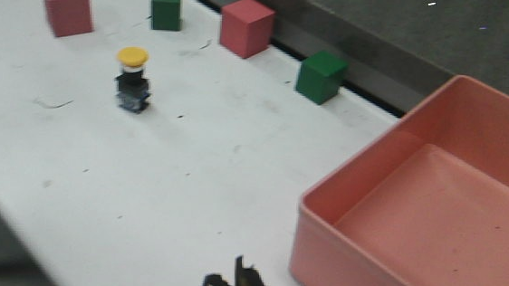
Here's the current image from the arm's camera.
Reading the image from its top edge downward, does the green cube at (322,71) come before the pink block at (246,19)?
No.
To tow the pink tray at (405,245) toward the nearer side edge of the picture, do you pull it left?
No.
